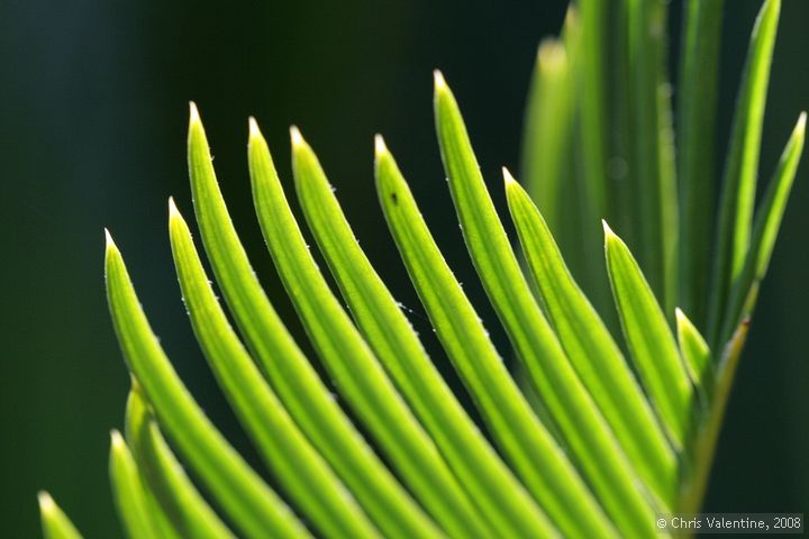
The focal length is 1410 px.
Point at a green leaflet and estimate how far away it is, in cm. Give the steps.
Location: (533, 328)
Edges: (438, 75), (641, 533)
Span in the image = sqrt((641 - 438)^2 + (533 - 75)^2) = 501 px
Real span ≈ 6.8 cm
Distance from the camera = focal length * real span / span in the image = 1410 * 6.8 / 501 = 19.1 cm
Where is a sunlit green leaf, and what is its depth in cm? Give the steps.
Location: (648, 340)
Edges: (606, 221), (684, 439)
Span in the image = sqrt((684 - 606)^2 + (439 - 221)^2) = 232 px
Real span ≈ 3.2 cm
Distance from the camera = focal length * real span / span in the image = 1410 * 3.2 / 232 = 19.4 cm
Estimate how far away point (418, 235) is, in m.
0.19
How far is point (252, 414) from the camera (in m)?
0.18
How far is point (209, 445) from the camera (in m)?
0.18
